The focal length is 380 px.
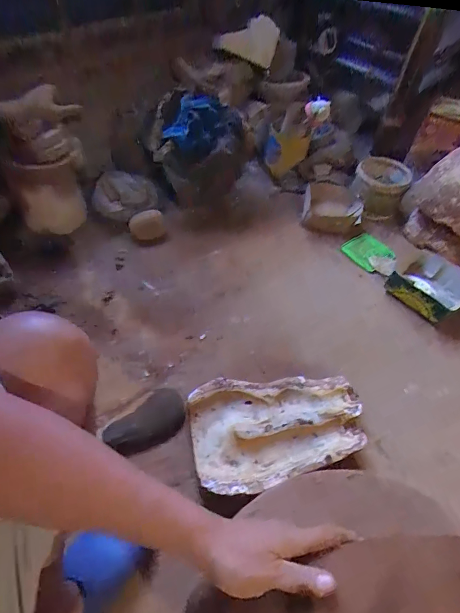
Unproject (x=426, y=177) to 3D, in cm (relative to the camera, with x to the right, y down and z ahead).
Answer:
(59.9, -39.4, 114.1)

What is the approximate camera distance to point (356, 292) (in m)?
1.083

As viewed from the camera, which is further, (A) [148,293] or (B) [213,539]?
(A) [148,293]

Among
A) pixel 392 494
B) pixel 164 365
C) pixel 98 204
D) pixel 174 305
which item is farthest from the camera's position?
pixel 98 204

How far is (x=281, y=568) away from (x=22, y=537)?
257 mm

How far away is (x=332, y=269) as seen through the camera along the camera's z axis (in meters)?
1.142

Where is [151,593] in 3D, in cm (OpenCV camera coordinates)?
(-13.0, 47.4, 62.0)

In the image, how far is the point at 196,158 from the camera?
1.188 meters

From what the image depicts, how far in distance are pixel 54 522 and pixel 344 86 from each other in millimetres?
1417

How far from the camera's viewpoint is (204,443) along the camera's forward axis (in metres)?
0.763

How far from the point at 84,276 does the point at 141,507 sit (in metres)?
0.894

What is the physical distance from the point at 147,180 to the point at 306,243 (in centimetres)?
56.1

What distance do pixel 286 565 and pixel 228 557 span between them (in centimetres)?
5.5

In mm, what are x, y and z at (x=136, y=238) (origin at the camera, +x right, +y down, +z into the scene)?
(-286, -210, 1152)

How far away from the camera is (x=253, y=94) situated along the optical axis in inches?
48.92

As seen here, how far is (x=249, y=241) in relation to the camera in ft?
4.024

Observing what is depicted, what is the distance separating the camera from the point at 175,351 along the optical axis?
0.918 metres

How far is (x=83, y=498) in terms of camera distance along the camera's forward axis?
0.335m

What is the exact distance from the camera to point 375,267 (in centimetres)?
112.0

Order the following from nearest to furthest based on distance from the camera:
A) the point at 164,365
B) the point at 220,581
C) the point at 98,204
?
1. the point at 220,581
2. the point at 164,365
3. the point at 98,204

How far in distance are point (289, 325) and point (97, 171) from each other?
0.830 m
